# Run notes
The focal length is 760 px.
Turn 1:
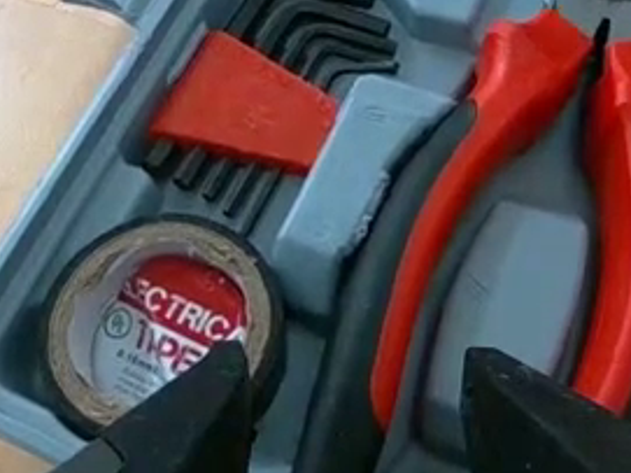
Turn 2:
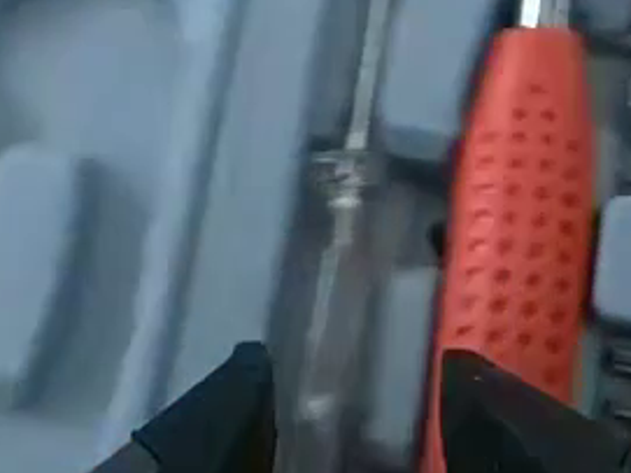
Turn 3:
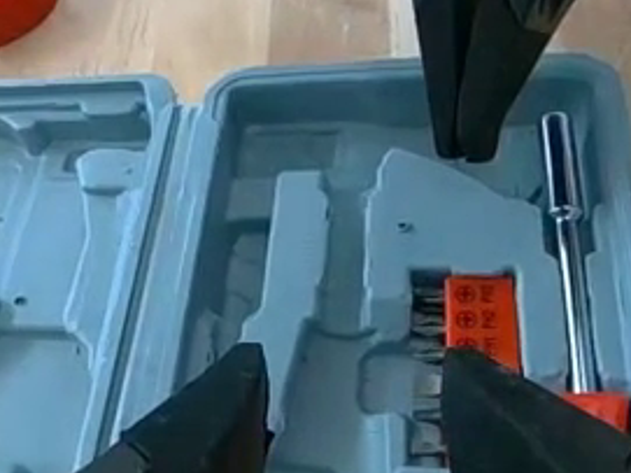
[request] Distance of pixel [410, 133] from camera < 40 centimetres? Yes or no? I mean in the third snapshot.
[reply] Yes
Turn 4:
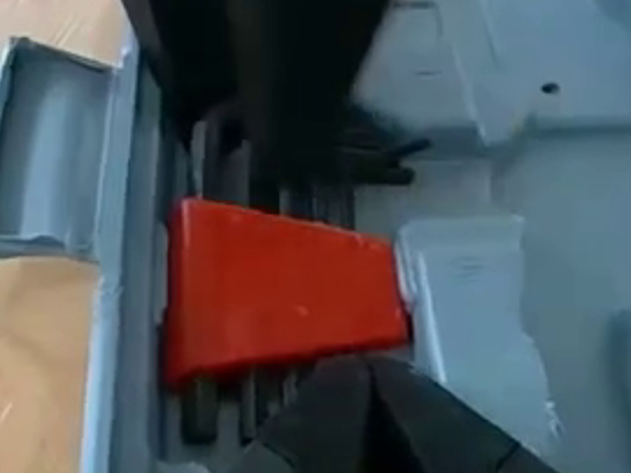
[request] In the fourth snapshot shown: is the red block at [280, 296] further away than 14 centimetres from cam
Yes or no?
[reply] No
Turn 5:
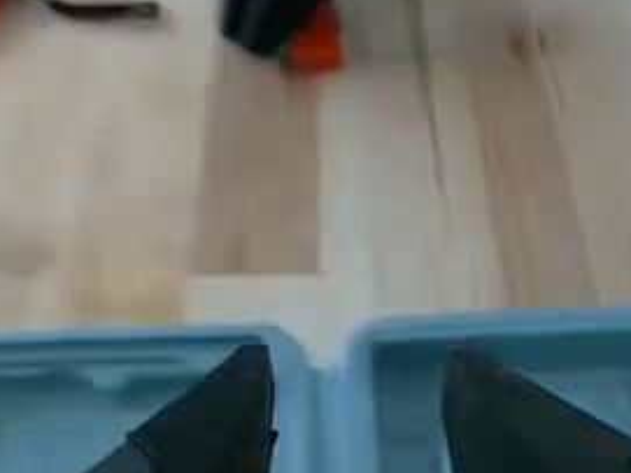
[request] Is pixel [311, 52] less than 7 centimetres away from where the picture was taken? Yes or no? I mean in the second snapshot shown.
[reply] No
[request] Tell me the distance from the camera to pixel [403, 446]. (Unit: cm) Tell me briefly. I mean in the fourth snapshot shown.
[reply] Maybe 7.7 centimetres.
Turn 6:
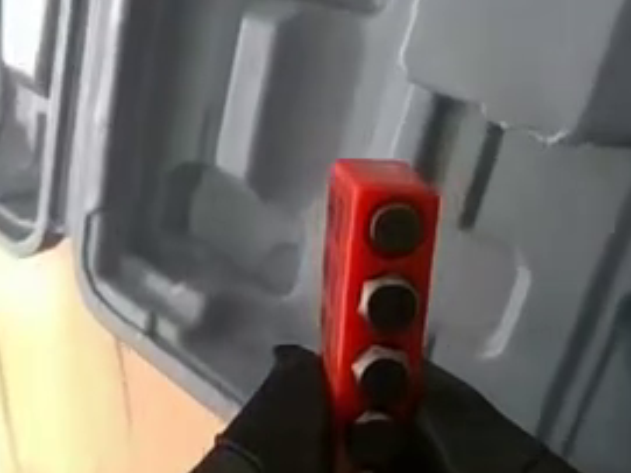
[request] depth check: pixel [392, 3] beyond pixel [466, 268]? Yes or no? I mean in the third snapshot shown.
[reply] Yes
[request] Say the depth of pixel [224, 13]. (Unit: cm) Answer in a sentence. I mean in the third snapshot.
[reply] Pixel [224, 13] sits about 29.0 centimetres away.
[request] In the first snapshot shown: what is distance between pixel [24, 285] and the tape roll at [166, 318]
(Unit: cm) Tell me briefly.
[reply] Around 2.8 centimetres.
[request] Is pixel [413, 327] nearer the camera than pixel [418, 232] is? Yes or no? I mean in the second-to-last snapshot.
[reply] Yes
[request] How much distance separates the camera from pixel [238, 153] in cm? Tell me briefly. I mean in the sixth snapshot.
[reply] Somewhere near 14.1 centimetres.
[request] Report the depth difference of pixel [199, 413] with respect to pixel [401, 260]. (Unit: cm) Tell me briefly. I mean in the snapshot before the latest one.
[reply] Close to -16.8 centimetres.
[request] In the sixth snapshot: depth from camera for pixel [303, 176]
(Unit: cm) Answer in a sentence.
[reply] I'd say 13.7 centimetres.
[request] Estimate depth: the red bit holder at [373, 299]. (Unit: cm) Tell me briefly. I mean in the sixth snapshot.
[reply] Roughly 8.1 centimetres.
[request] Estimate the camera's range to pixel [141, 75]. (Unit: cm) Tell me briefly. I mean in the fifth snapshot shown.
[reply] 30.5 centimetres, roughly.
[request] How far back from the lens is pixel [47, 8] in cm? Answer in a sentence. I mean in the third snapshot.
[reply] I'd say 30.3 centimetres.
